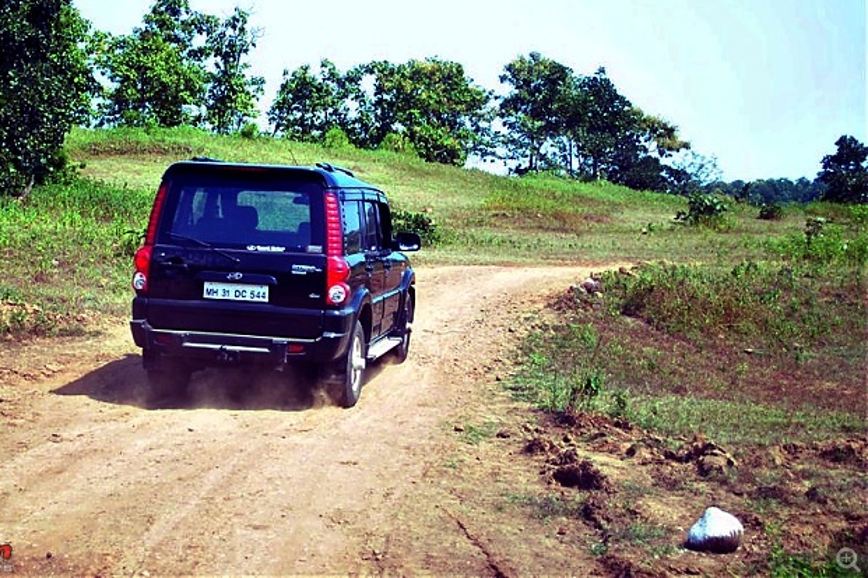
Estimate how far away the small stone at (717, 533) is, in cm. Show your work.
Edge pixels: (688, 531), (744, 531)
True size: about 31.8 cm
Apparent size = 744 - 688 = 56 px
Focal length: about 1040 px
Depth = focal length * true size / apparent size = 1040 * 31.8 / 56 = 590.6 cm
